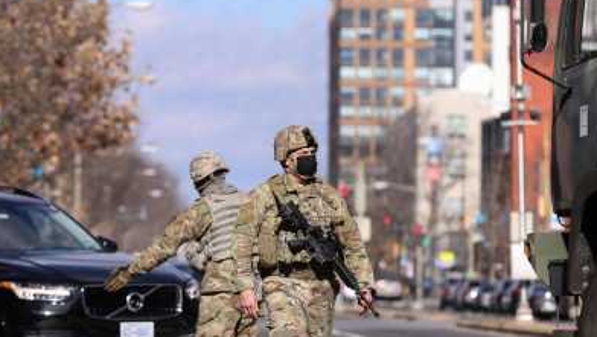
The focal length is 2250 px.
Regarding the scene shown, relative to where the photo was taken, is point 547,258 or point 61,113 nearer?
point 547,258

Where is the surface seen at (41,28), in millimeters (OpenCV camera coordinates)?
(-5977, -3263, 52339)

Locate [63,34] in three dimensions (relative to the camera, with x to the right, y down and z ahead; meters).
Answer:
(-5.60, -3.19, 53.43)

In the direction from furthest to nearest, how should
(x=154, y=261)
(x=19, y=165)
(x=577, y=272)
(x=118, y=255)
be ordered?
(x=19, y=165) → (x=118, y=255) → (x=154, y=261) → (x=577, y=272)

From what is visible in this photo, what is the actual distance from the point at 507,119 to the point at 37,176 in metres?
12.3

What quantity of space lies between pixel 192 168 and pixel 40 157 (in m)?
36.8

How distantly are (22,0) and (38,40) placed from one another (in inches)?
94.1

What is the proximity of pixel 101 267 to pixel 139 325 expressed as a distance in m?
0.64

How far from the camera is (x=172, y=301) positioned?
1870 centimetres

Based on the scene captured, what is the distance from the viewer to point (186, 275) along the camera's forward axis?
1900 centimetres

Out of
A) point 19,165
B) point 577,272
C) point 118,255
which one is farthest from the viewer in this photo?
point 19,165

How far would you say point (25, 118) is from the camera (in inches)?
2016

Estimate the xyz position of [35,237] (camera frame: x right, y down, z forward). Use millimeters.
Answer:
(-2310, 603, 19731)

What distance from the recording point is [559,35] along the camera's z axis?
13554 mm

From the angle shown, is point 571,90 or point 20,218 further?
point 20,218

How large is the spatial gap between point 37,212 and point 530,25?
8.02 metres

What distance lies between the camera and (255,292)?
1289 centimetres

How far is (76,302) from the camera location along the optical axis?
59.8ft

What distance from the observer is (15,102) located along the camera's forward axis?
1978 inches

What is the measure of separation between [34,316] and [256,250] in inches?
216

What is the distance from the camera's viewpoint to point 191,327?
734 inches

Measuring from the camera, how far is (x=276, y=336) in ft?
41.6

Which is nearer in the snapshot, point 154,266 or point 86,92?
point 154,266
